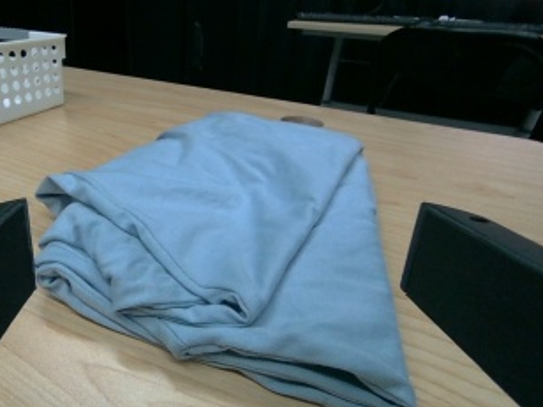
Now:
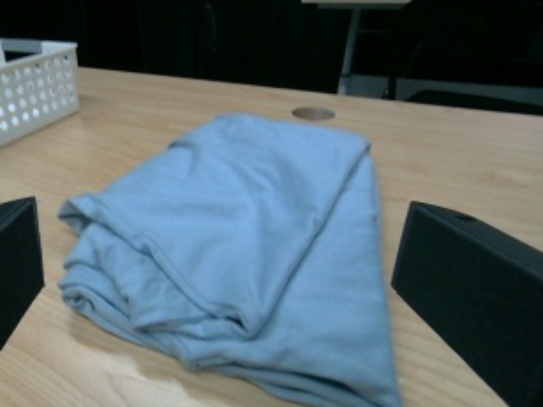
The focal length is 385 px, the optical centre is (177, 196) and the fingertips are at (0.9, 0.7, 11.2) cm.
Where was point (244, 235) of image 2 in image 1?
[238, 222]
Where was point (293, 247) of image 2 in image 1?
[292, 234]
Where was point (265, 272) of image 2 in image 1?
[262, 257]
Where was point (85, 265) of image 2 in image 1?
[64, 242]
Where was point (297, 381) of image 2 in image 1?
[299, 373]
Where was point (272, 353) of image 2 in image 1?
[273, 340]
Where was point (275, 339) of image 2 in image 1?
[276, 326]
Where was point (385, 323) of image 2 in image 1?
[392, 314]
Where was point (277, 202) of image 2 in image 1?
[272, 194]
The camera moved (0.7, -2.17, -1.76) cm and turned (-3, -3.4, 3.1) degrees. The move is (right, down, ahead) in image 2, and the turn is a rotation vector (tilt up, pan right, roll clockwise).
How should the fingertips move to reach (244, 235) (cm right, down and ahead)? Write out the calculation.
Same point in image 1: (238, 222)
Lens distortion: small
Corrected for the turn = (238, 222) rotated by (3, 3.4, -3.1) degrees = (262, 198)
Shift in y = 198 - 235 = -37 px
Pixels from centre = 198 - 196 = 2 px
Depth = (focal length * move down - pixels from centre * move ahead) / shift = (385 * (-2.17) - 2 * (-1.76)) / (-37) = (-835.45 - (-3.52)) / (-37) = -831.93 / (-37) = 22.5 cm
Right of the camera = (x - centre x) * depth / focal length = (244 - 177) * 22.5 / 385 = 3.9 cm
Down from the camera = (y - centre y) * depth / focal length = (235 - 196) * 22.5 / 385 = 2.3 cm
Offset = (right, down, depth) - fingertips = (3.9, 2.3, 22.5) - (0.9, 0.7, 11.2) = (3.0, 1.6, 11.3) cm
If I closed now, would that point be between the fingertips? no
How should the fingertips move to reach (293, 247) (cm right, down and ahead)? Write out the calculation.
Same point in image 1: (292, 234)
Lens distortion: small
Corrected for the turn = (292, 234) rotated by (3, 3.4, -3.1) degrees = (318, 207)
Shift in y = 207 - 247 = -40 px
Pixels from centre = 207 - 196 = 11 px
Depth = (focal length * move down - pixels from centre * move ahead) / shift = (385 * (-2.17) - 11 * (-1.76)) / (-40) = (-835.45 - (-19.36)) / (-40) = -816.09 / (-40) = 20.4 cm
Right of the camera = (x - centre x) * depth / focal length = (293 - 177) * 20.4 / 385 = 6.1 cm
Down from the camera = (y - centre y) * depth / focal length = (247 - 196) * 20.4 / 385 = 2.7 cm
Offset = (right, down, depth) - fingertips = (6.1, 2.7, 20.4) - (0.9, 0.7, 11.2) = (5.2, 2.0, 9.2) cm
If I closed now, would that point be between the fingertips? no
